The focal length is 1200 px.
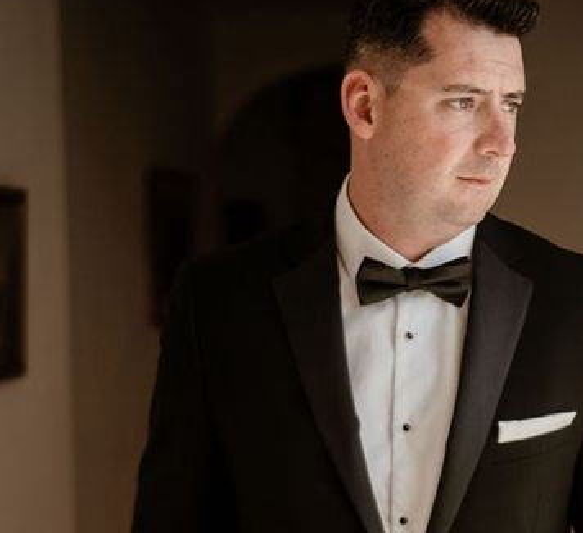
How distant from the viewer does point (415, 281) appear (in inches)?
57.1

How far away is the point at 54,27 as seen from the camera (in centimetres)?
312

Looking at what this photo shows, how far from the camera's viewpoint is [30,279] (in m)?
3.01

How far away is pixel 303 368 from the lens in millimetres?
1465

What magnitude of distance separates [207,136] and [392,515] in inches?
161

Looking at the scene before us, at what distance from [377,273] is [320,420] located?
19 cm

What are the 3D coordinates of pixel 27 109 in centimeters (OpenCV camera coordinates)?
(-62, -37, 295)

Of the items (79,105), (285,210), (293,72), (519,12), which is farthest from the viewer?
(285,210)

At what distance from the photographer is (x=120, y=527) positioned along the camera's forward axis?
4639 millimetres

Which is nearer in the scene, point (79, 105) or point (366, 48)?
point (366, 48)

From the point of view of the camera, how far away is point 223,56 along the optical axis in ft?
17.9

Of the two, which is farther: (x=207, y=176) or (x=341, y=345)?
(x=207, y=176)

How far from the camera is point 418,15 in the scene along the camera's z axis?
137 centimetres

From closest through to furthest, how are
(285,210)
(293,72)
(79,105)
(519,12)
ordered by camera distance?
1. (519,12)
2. (79,105)
3. (293,72)
4. (285,210)

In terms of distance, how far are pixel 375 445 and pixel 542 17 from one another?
2.41 meters

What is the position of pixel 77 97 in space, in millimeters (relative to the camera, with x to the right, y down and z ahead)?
(-709, -558, 4159)

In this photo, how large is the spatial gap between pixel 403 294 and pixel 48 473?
181 centimetres

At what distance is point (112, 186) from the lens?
4464mm

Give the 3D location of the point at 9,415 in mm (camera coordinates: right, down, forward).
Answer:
(-660, 351, 2861)

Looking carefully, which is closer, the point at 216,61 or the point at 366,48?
the point at 366,48

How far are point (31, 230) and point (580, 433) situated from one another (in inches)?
72.5

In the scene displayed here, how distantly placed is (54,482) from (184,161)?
233 centimetres

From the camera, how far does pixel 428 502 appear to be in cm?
146
